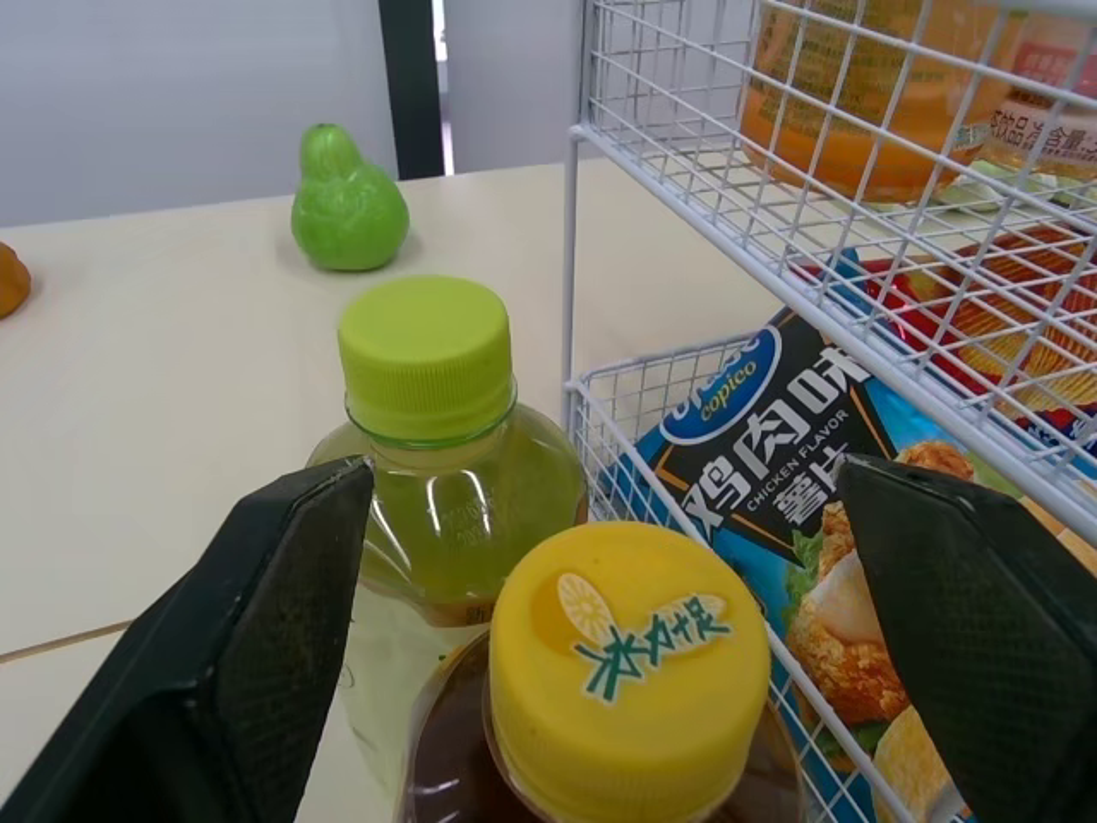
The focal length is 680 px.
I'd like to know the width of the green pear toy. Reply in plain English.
About 67 mm.
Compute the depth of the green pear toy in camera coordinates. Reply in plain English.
Depth: 421 mm.
